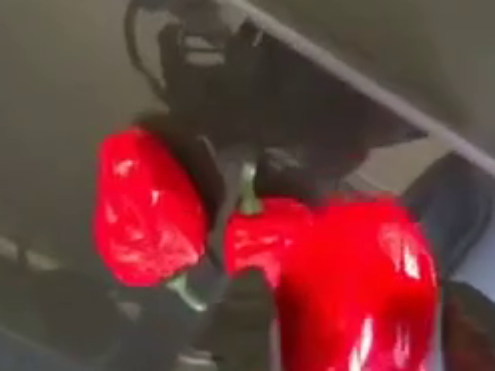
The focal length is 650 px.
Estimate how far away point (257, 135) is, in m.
0.198
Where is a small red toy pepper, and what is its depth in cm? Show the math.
Position in the image: (151, 217)
Edges: (148, 286), (152, 136)
Apparent span = √((152 - 148)² + (286 - 136)²) = 150 px
Real span ≈ 4.7 cm
Distance from the camera = focal length · real span / apparent span = 650 · 4.7 / 150 = 20.4 cm
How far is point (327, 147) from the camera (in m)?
0.198
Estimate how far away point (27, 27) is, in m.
0.189
